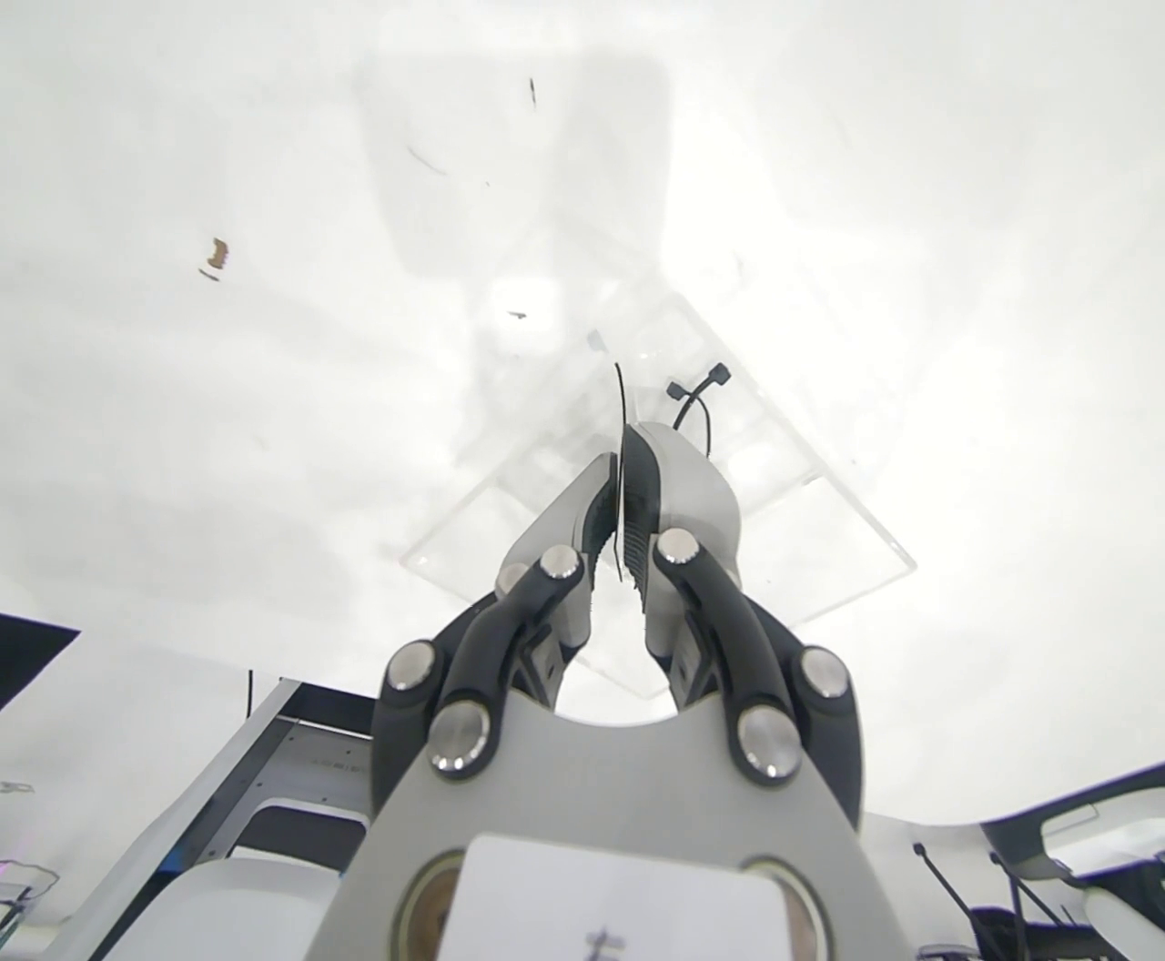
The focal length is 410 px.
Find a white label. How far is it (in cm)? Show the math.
Position in the image: (528, 899)
Endpoints: (454, 897), (783, 897)
Span in pixels = 783 - 454 = 329 px
True span ≈ 3.6 cm
Distance from the camera = focal length × true span / span in pixels = 410 × 3.6 / 329 = 4.5 cm
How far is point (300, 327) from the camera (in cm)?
11.3
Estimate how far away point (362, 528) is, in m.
0.153
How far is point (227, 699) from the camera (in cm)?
148.9
